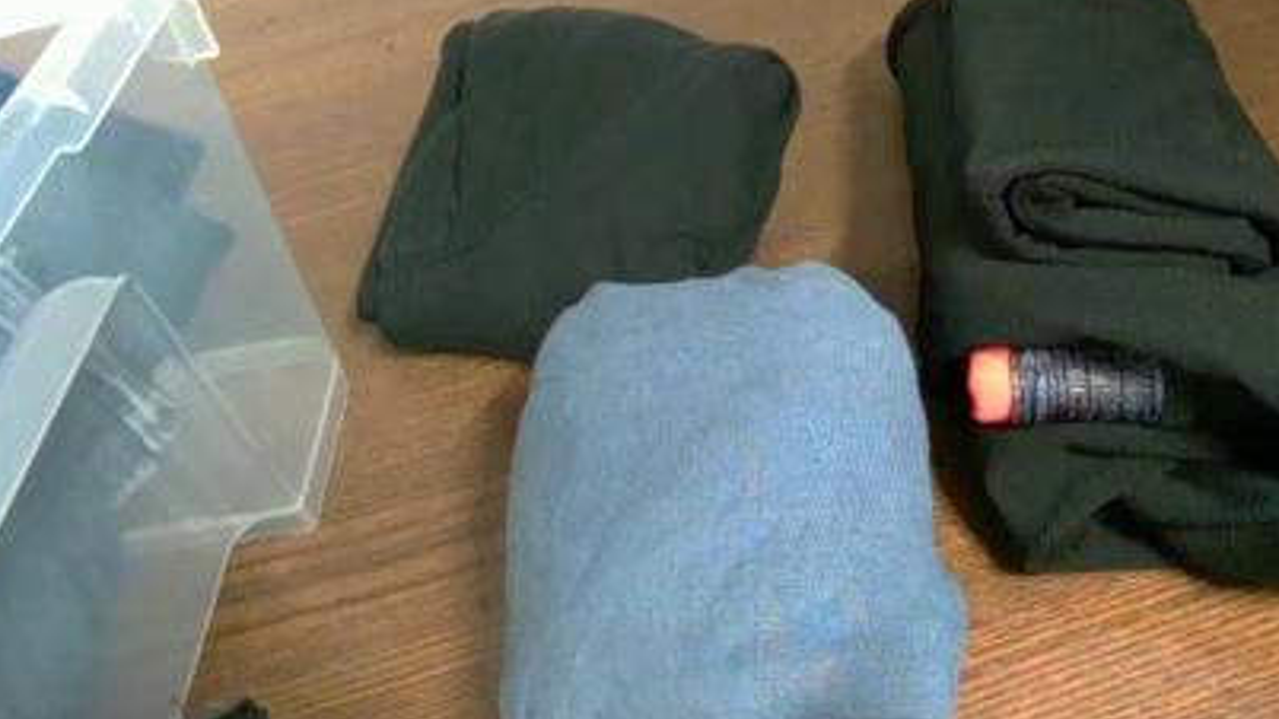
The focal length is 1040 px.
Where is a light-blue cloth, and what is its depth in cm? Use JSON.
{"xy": [733, 650], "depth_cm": 18.3}
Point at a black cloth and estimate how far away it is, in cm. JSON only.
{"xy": [1115, 224], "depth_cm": 25.9}
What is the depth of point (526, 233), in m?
0.297
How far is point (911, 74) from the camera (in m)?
0.349
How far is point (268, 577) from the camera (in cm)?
27.5
